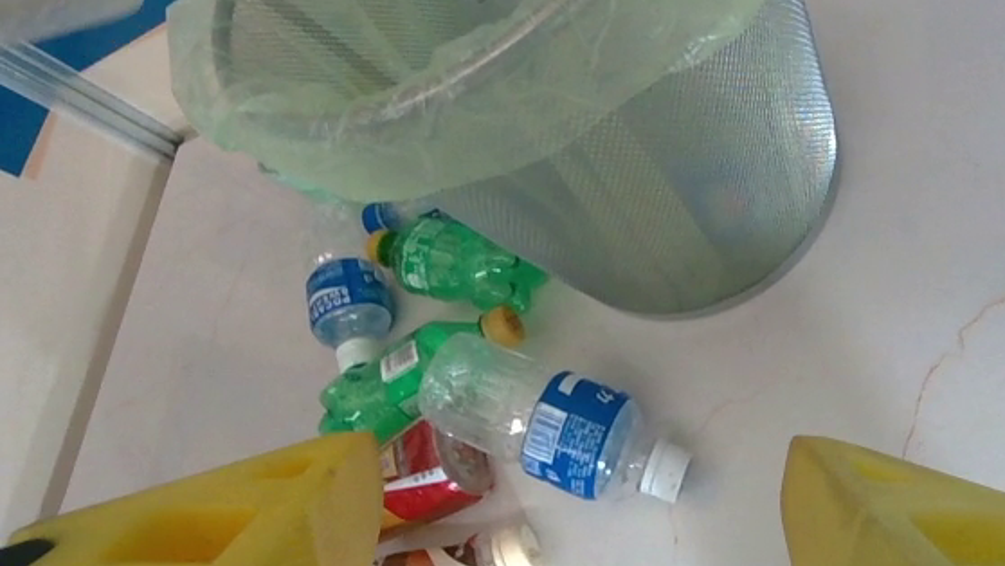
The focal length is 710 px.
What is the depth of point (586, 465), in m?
0.384
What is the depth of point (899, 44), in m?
0.464
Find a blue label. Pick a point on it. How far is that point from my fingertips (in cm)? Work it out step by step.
Where the fingertips would meet: pixel (583, 469), depth ≈ 9.4 cm
Blue label: pixel (573, 413), depth ≈ 39.2 cm
Forward = object depth - fingertip depth = 39.2 - 9.4 = 29.8 cm
Right of the fingertips ≈ -0.1 cm
Down from the fingertips ≈ 7.6 cm
Total distance = √(forward² + right² + down²) = √(29.8² + (-0.1)² + 7.6²) = 30.8 cm
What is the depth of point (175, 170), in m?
0.901
